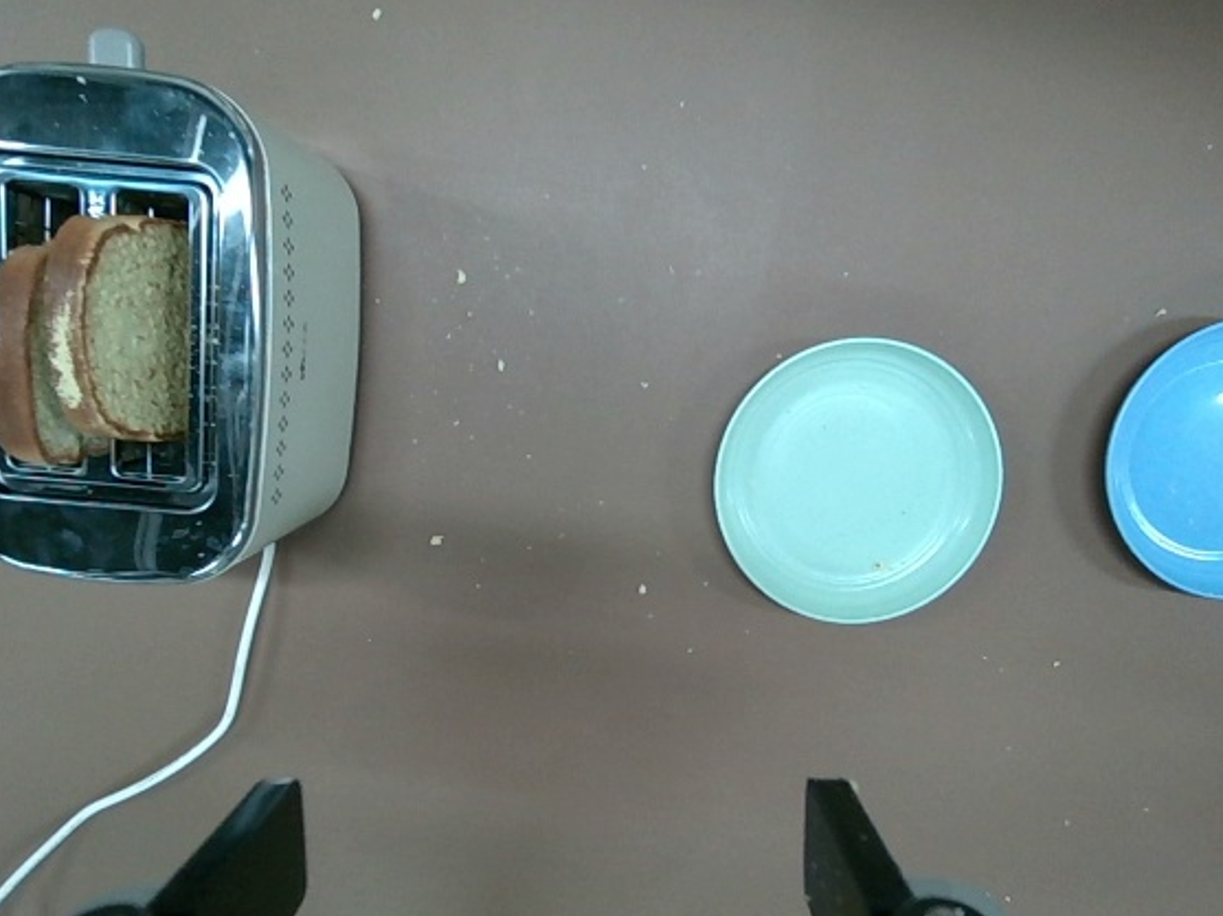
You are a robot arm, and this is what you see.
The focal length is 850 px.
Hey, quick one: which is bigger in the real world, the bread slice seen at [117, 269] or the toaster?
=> toaster
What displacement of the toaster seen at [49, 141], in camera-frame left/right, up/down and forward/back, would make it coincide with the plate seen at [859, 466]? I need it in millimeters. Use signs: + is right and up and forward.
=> (435, -149, 205)
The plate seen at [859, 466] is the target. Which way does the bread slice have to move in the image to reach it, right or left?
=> right
